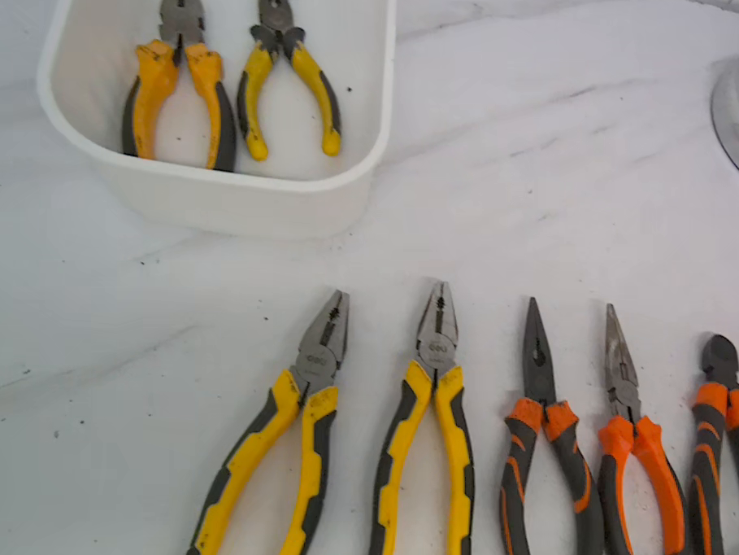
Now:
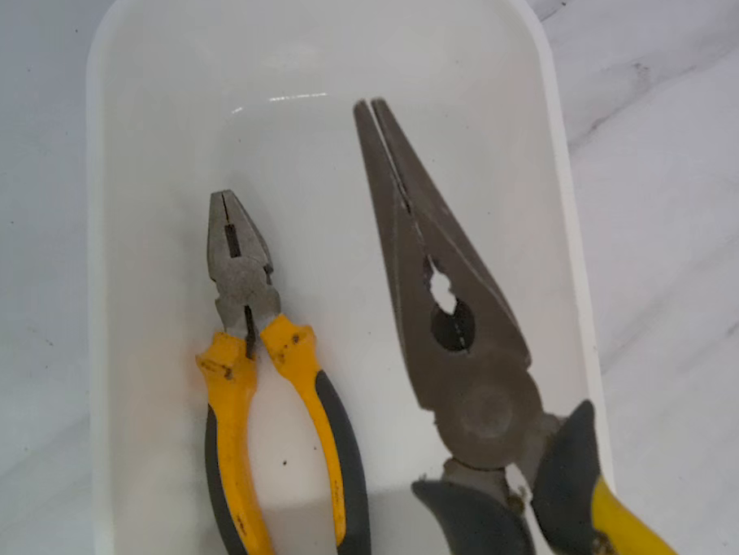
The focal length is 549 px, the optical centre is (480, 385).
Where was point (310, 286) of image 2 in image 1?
[228, 49]
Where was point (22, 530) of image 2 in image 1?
out of view
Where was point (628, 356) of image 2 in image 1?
[439, 147]
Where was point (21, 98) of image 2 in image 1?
out of view
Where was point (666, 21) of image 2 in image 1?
out of view
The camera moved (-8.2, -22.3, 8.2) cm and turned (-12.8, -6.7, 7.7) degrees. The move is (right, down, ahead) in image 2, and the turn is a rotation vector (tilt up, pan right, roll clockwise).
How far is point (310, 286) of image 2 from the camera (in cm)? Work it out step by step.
In image 1: (228, 49)
Lens distortion: small, but non-square pixels can throw off triangulation
Depth: about 24.7 cm
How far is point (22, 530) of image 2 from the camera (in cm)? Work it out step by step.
In image 1: out of view, so can't triangulate
Depth: about 22.0 cm
